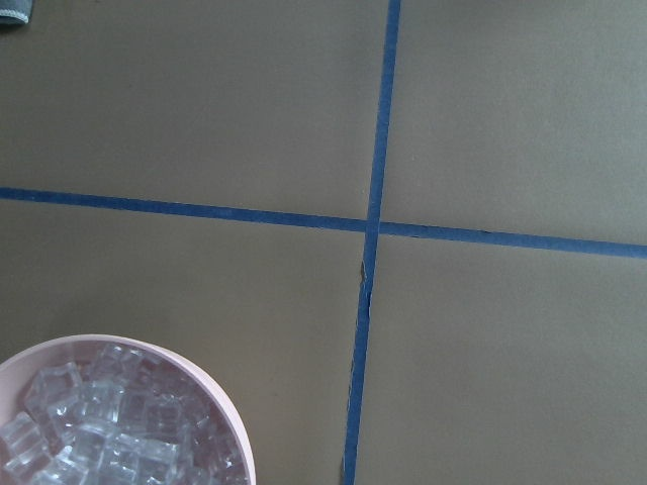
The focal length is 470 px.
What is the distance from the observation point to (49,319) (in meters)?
0.39

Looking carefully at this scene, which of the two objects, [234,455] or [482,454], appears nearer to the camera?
[234,455]

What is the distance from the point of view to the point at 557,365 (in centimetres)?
35.8

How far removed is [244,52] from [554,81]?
0.26 meters

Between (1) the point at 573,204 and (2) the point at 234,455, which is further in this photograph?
(1) the point at 573,204

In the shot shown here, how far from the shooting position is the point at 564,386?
0.36 meters

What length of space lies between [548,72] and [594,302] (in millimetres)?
189

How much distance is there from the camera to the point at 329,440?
36.3cm

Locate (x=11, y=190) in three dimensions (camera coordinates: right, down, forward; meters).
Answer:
(-0.271, -0.044, 0.403)

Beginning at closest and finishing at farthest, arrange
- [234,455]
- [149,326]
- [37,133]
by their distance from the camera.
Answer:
1. [234,455]
2. [149,326]
3. [37,133]

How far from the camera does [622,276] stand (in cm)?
36.2

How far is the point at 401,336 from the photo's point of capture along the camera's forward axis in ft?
1.21

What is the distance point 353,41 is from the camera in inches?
15.62

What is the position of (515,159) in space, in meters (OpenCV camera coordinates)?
(0.153, -0.066, 0.377)

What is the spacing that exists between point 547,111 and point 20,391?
445 millimetres

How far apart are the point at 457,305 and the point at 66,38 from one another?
41.0cm

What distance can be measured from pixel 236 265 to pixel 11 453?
0.20 metres

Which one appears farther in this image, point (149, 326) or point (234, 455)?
point (149, 326)

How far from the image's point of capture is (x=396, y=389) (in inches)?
14.33

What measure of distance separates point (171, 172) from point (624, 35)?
0.39 m

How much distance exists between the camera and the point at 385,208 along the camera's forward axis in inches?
14.94

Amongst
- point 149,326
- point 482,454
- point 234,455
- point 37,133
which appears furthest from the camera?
point 37,133

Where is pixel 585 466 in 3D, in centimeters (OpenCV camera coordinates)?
(19.6, 16.9, 34.9)
